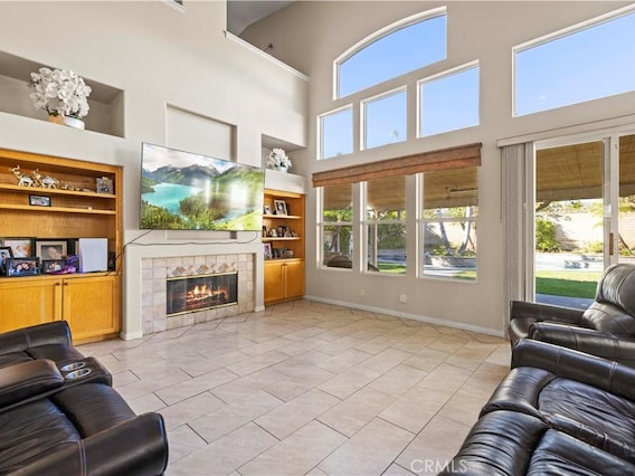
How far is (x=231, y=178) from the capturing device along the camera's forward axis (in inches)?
190

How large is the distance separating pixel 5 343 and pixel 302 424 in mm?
1965

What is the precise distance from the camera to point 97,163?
12.8 feet

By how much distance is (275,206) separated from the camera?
6260 millimetres

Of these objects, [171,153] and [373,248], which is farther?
[373,248]

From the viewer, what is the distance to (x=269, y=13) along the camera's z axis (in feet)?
22.8

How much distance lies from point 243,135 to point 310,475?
15.5 feet

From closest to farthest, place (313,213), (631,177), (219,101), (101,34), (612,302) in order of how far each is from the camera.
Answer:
(612,302) → (631,177) → (101,34) → (219,101) → (313,213)

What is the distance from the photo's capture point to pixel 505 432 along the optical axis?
1.25m

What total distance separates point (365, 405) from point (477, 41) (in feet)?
15.2

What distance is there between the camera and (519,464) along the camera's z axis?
3.66 ft

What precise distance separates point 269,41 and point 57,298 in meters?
6.26

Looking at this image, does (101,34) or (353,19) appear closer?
(101,34)

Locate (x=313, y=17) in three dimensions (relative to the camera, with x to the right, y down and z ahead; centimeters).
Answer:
(-6, -430, 627)

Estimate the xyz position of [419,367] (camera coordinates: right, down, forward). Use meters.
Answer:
(1.00, 1.25, 3.07)

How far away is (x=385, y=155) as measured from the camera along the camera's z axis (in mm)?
5149

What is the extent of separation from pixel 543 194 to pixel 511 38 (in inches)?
79.7

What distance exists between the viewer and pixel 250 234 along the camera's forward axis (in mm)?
5350

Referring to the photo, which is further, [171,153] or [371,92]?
[371,92]

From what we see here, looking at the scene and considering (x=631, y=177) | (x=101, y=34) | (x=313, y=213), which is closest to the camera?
(x=631, y=177)

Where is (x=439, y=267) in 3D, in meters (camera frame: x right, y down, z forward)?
(1.81, 0.44, 4.65)

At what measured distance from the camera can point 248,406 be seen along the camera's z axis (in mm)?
2403

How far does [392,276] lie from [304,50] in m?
4.78
